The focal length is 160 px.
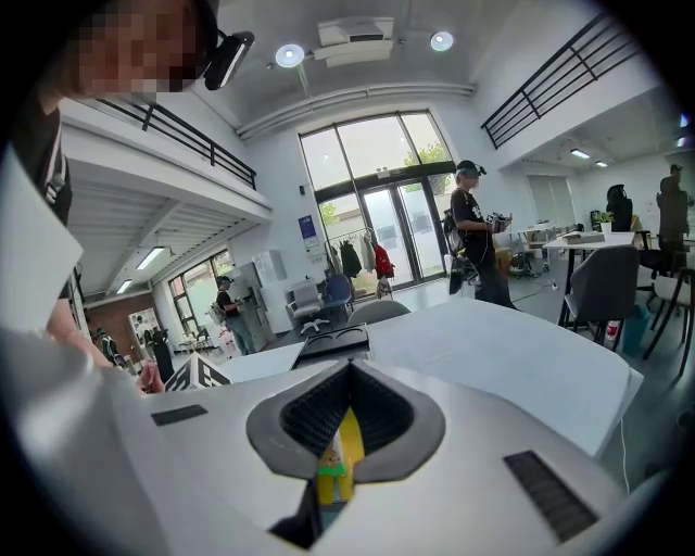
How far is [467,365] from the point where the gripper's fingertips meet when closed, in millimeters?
408

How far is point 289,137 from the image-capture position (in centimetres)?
313.7

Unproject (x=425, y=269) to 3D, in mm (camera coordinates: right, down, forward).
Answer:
(1815, -203, 3776)

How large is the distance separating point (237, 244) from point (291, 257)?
146.8 cm

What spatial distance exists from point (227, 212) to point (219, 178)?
60.2 centimetres

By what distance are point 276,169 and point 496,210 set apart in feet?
17.624

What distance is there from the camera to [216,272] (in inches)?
148.58

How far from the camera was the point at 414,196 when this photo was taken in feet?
11.601

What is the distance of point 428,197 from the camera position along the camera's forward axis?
349.7cm

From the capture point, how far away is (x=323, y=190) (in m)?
3.496

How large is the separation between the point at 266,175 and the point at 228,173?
3.175 feet

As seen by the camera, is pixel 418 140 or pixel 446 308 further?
pixel 418 140

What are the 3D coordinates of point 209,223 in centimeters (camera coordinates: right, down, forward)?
(-293.6, -114.4, 267.5)

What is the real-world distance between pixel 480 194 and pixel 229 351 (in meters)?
6.975

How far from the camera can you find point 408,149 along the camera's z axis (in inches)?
132.44

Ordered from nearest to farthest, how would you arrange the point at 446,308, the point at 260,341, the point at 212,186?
1. the point at 446,308
2. the point at 212,186
3. the point at 260,341

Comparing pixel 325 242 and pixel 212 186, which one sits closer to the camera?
pixel 212 186

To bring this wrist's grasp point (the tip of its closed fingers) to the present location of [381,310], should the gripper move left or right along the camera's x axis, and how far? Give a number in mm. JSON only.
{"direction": "right", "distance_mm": 155}

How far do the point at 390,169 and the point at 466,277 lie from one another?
302.5 cm

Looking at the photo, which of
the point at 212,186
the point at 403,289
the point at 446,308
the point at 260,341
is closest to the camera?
the point at 446,308

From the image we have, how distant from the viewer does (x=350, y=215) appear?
3592 mm

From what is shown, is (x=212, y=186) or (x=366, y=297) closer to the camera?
(x=212, y=186)

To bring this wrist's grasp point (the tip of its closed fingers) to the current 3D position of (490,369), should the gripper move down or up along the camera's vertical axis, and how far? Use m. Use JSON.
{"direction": "down", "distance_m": 0.161}

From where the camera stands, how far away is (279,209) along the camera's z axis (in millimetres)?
3341

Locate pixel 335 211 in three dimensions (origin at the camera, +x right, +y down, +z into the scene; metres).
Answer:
(-0.357, -1.539, 3.585)

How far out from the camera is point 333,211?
11.760 ft

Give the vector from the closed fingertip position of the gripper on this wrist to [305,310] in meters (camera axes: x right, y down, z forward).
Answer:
(-0.779, 0.506, 2.673)
